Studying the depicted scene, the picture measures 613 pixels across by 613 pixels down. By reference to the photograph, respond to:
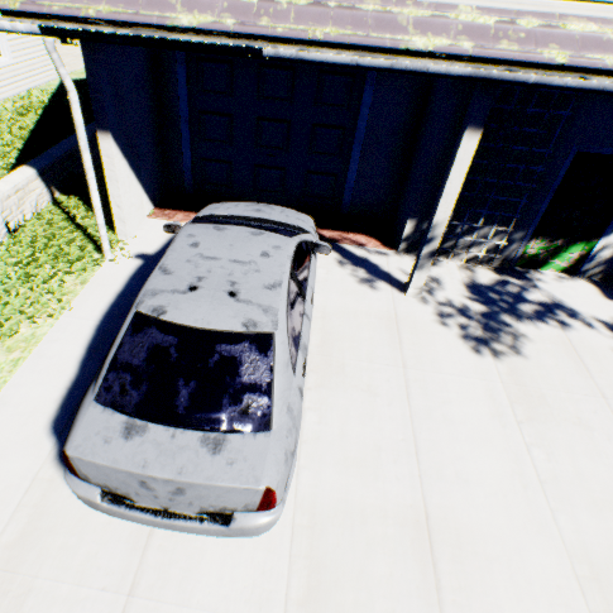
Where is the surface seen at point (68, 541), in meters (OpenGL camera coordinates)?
(-2.07, -2.02, -3.50)

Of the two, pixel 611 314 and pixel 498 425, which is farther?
pixel 611 314

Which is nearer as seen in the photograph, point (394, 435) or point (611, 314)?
point (394, 435)

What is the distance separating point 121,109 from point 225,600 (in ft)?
20.8

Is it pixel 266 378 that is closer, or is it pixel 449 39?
pixel 266 378

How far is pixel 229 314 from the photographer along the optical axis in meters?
3.56

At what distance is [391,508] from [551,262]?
563 centimetres

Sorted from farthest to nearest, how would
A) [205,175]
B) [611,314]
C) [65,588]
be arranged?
[205,175], [611,314], [65,588]

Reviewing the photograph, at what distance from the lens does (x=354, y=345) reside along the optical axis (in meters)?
5.67

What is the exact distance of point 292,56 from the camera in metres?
4.05

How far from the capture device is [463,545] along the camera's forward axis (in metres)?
4.01

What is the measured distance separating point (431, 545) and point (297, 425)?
1.68 m

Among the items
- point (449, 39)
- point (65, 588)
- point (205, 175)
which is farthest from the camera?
point (205, 175)

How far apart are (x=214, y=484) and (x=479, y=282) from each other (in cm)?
579

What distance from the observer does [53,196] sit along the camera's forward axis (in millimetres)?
7453

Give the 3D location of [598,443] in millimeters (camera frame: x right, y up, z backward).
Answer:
(3286, -1520, -5058)

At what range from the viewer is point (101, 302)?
18.5 feet

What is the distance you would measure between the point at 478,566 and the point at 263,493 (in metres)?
2.20

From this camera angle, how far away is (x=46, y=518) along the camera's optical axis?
359 cm

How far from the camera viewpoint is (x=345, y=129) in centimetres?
737

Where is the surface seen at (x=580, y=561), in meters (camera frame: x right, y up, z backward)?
(2.44, -2.27, -4.07)

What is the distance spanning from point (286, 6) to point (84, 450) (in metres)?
4.68

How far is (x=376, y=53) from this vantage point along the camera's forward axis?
4.23 meters
